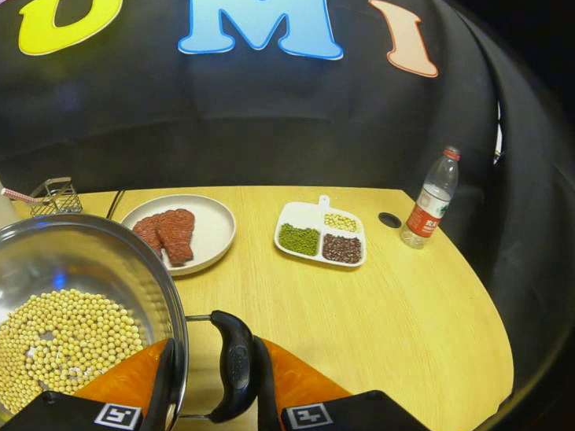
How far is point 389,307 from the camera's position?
33.8 cm

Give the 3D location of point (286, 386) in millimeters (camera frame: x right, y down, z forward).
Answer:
(6, 78, 82)

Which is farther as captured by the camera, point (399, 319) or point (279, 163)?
point (279, 163)

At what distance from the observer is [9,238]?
0.419 feet

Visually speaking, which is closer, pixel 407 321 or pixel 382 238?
pixel 407 321

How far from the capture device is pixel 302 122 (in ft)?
1.812

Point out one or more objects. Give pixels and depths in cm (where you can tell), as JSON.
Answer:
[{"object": "bottle", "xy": [429, 199]}, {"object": "pot", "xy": [36, 261], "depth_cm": 14.9}, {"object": "divided dish", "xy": [321, 233], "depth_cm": 44.5}]

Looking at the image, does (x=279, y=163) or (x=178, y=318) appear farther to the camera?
(x=279, y=163)

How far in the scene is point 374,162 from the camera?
0.653m

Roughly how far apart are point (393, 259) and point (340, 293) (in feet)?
0.489

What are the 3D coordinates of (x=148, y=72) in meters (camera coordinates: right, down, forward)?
(-0.259, -0.357, 0.396)

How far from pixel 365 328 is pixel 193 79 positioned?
0.590 m

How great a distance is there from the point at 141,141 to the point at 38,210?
0.946 ft

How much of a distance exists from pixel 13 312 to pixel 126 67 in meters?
0.547

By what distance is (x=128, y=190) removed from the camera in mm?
509

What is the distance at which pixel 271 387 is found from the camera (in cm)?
8.1

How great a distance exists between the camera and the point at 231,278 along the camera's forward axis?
13.69 inches

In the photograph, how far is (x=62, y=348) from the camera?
117mm
